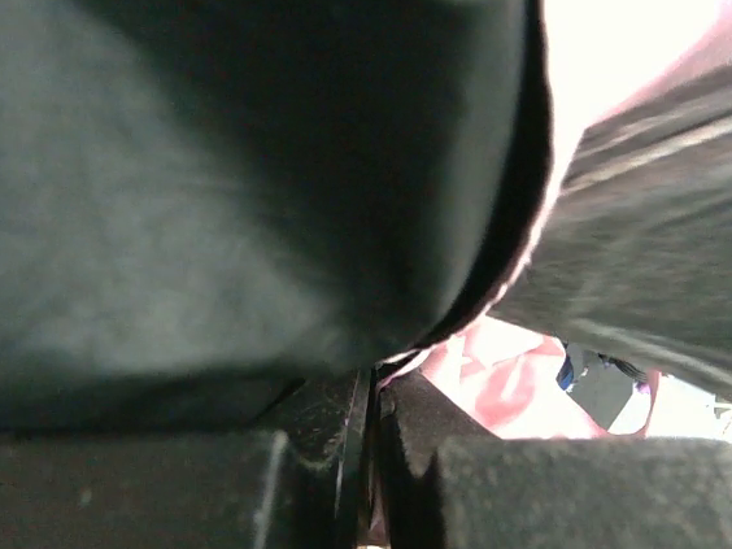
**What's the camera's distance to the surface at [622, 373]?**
About 33.6 centimeters.

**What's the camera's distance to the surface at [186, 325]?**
About 8.6 centimeters.

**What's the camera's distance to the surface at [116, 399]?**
About 8.4 centimeters.

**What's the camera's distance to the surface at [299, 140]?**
About 7.9 centimeters.

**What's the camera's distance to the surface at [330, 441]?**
About 7.5 centimeters.

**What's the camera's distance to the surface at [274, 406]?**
About 9.6 centimeters.

